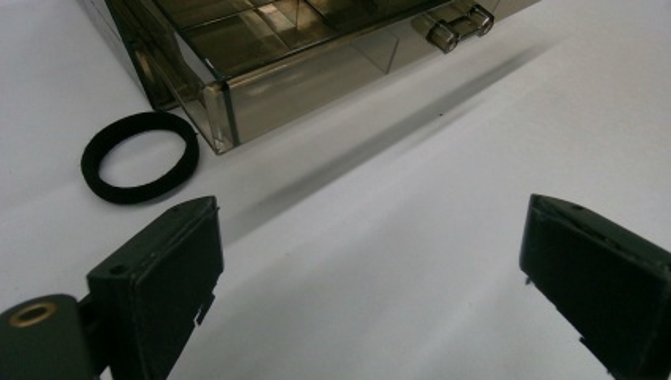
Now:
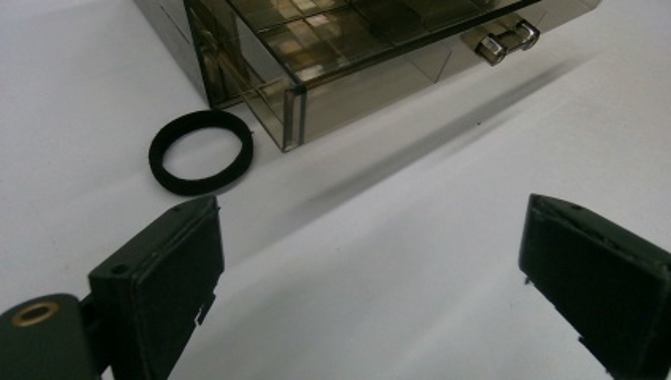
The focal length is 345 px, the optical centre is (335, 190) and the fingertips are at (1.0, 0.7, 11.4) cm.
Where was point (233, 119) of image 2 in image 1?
[177, 121]
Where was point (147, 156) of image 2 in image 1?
[79, 164]
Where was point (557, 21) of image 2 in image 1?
[516, 6]
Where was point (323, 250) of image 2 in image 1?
[272, 257]
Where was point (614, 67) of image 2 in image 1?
[579, 52]
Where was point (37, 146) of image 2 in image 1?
out of view
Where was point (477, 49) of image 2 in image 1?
[428, 37]
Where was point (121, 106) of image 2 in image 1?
[54, 111]
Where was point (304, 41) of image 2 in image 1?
[257, 33]
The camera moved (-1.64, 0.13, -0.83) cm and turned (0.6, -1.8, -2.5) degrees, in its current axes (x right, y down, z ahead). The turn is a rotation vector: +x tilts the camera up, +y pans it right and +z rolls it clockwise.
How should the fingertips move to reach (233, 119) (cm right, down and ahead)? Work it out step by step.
Same point in image 1: (177, 121)
Lens distortion: small
Corrected for the turn = (177, 121) rotated by (-0.6, 1.8, 2.5) degrees = (193, 119)
Disparity in x = 193 - 233 = -40 px
Pixels from centre = 193 - 335 = -142 px
Depth = (focal length * move right - pixels from centre * move ahead) / disparity = (345 * (-1.64) - (-142) * (-0.83)) / (-40) = (-565.8 - 117.86) / (-40) = -683.66 / (-40) = 17.1 cm
Right of the camera = (x - centre x) * depth / focal length = (233 - 335) * 17.1 / 345 = -5.1 cm
Down from the camera = (y - centre y) * depth / focal length = (119 - 190) * 17.1 / 345 = -3.5 cm
Offset = (right, down, depth) - fingertips = (-5.1, -3.5, 17.1) - (1.0, 0.7, 11.4) = (-6.1, -4.2, 5.7) cm
Would closing now pinch that exact spot? no
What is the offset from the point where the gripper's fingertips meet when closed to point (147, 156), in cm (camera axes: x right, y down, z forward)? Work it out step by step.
Same point in image 1: (79, 164)
Lens distortion: small
Corrected for the turn = (79, 164) rotated by (-0.6, 1.8, 2.5) degrees = (97, 158)
Disparity in x = 97 - 147 = -50 px
Pixels from centre = 97 - 335 = -238 px
Depth = (focal length * move right - pixels from centre * move ahead) / disparity = (345 * (-1.64) - (-238) * (-0.83)) / (-50) = (-565.8 - 197.54) / (-50) = -763.34 / (-50) = 15.3 cm
Right of the camera = (x - centre x) * depth / focal length = (147 - 335) * 15.3 / 345 = -8.3 cm
Down from the camera = (y - centre y) * depth / focal length = (156 - 190) * 15.3 / 345 = -1.5 cm
Offset = (right, down, depth) - fingertips = (-8.3, -1.5, 15.3) - (1.0, 0.7, 11.4) = (-9.3, -2.2, 3.9) cm
Would closing now pinch that exact spot? no
